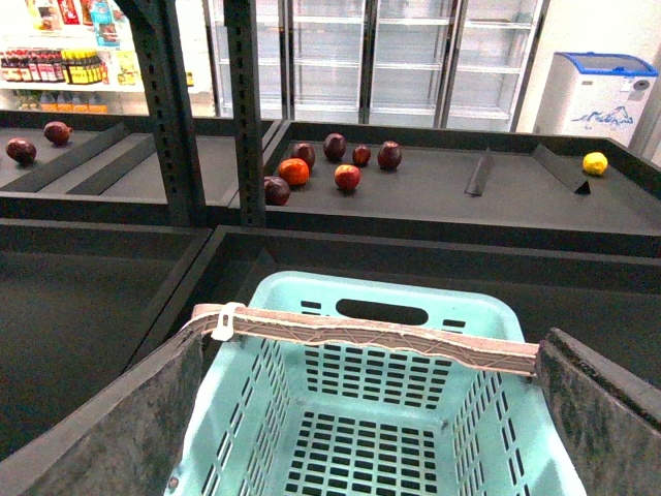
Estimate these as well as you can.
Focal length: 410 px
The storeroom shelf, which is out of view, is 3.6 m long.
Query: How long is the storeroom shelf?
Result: 3.6 m
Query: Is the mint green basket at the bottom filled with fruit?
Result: No, it's empty.
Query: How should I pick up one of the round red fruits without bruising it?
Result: Grip it gently around its sides.
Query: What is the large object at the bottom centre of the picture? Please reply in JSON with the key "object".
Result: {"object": "mint green plastic basket"}
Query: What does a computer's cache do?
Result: It keeps recently or often used data close at hand so it can be reached faster.
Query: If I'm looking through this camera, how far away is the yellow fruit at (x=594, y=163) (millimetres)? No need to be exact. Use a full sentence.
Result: The range from the camera to the yellow fruit at (x=594, y=163) is 1348 millimetres.
